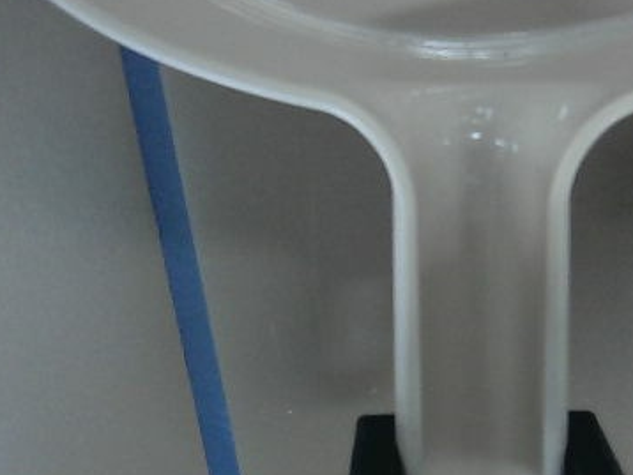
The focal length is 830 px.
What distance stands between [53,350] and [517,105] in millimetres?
165

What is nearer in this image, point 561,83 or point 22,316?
point 561,83

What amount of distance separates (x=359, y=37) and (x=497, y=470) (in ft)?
0.320

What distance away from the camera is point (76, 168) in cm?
23.9

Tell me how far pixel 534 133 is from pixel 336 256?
9.9cm

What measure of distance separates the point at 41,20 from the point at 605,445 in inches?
7.06

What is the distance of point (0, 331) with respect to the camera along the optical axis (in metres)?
0.254

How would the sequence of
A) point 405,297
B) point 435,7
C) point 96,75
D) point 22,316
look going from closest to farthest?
point 405,297 → point 435,7 → point 96,75 → point 22,316

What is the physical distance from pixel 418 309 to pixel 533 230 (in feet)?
0.082

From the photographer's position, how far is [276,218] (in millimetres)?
236

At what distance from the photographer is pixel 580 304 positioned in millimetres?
232

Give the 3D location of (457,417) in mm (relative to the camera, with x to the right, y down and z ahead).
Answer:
(25, 33, 148)

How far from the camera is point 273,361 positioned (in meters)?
0.247

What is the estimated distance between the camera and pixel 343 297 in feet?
0.785

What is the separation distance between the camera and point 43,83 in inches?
9.21

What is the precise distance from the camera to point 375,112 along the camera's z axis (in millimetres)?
150

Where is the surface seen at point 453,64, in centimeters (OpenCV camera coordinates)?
(2.9, -3.7, 17.3)

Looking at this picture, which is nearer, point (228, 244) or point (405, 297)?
point (405, 297)

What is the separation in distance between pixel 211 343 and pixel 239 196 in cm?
4.5

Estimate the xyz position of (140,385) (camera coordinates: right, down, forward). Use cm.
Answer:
(-5.2, 4.4, 25.4)

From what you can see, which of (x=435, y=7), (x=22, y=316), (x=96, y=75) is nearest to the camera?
(x=435, y=7)

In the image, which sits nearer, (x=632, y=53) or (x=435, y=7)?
(x=632, y=53)

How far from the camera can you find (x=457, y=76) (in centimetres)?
16.1
